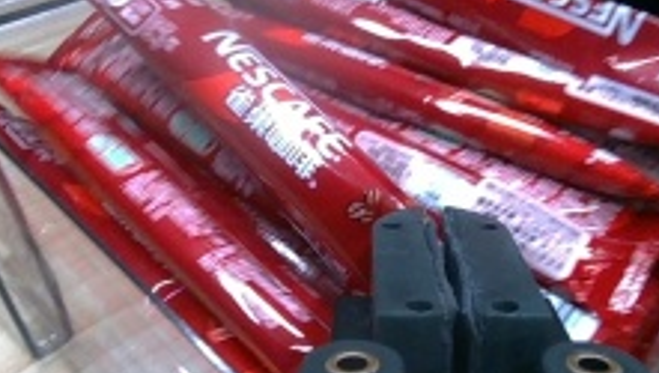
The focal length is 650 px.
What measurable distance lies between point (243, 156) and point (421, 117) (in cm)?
4.2

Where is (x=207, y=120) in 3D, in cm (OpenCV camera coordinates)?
(-2.5, -1.3, 13.5)

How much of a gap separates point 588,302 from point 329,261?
0.161 ft

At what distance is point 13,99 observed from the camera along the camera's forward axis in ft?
0.49

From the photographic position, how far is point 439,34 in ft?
0.52

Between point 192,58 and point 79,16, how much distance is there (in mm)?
46

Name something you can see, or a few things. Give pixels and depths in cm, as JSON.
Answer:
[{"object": "red sachet", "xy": [260, 150], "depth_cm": 12.5}]

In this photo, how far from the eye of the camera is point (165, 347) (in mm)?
129

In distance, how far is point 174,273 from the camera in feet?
0.41

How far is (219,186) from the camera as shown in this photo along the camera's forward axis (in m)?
0.14

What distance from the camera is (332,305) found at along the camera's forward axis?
107 mm

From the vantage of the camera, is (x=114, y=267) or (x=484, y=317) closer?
(x=484, y=317)

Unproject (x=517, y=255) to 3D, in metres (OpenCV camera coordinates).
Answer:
(0.026, 0.010, 0.089)

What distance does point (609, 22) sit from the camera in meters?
0.15

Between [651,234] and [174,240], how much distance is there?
9.3 centimetres

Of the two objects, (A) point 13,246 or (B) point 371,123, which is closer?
(B) point 371,123

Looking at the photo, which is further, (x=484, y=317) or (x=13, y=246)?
(x=13, y=246)

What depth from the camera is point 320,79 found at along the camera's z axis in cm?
15.8
